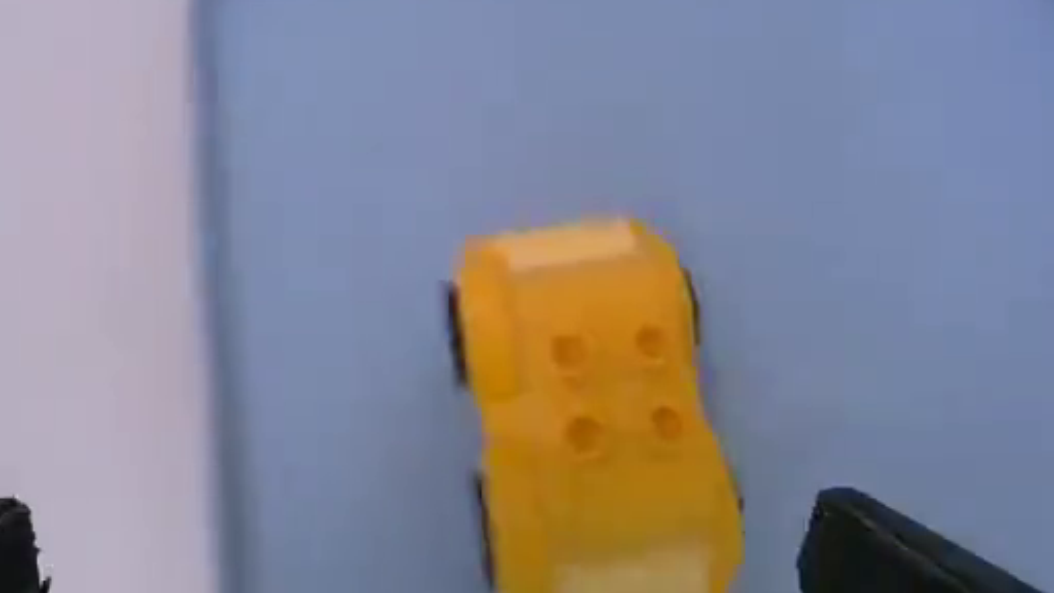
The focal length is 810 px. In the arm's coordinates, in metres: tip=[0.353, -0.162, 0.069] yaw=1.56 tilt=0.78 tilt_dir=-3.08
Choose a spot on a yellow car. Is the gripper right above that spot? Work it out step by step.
Yellow car: at (610, 507)
Going straight down, the gripper lands at: (457, 525)
Error right in the image ~ 0.031 m
Error up in the image ~ 0.003 m
Image right, in the arm's axes = (cos(yaw), sin(yaw)) = (cos(1.56), sin(1.56)) = (0.011, 1.000)
Image up, in the arm's axes = (-sin(yaw), cos(yaw)) = (-1.000, 0.011)
Move = error right * image right + error up * image up = 0.031 * (0.011, 1.000) + 0.003 * (-1.000, 0.011) = (-0.003, 0.031) m
Goal = tip + move = (0.353, -0.162) + (-0.003, 0.031) = (0.350, -0.131) m
Length of the move = sqrt((-0.003)**2 + 0.031**2) = 0.031 m
Lined up (within 0.02 m)? 0.031 >= 0.02, so no
